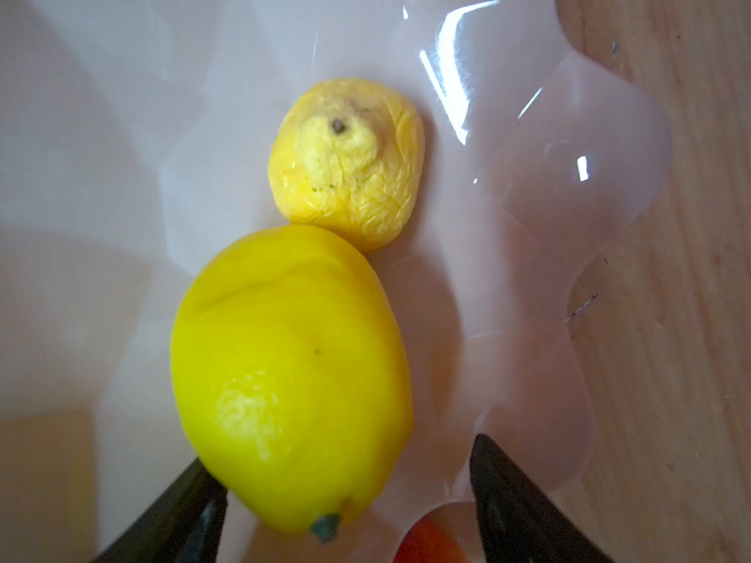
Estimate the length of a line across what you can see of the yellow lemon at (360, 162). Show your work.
Actual size: about 5.2 cm
Edge pixels: (279, 130), (418, 186)
Apparent size = sqrt((418 - 279)^2 + (186 - 130)^2) = 150 px
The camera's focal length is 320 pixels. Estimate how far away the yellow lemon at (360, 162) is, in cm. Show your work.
Depth = focal length * actual size / apparent size = 320 * 5.2 / 150 = 11.1 cm
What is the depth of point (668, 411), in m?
0.195
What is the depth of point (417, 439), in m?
0.162
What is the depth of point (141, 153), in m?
0.121
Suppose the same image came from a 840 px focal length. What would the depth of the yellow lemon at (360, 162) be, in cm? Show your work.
Depth = focal length * actual size / apparent size = 840 * 5.2 / 150 = 29.1 cm
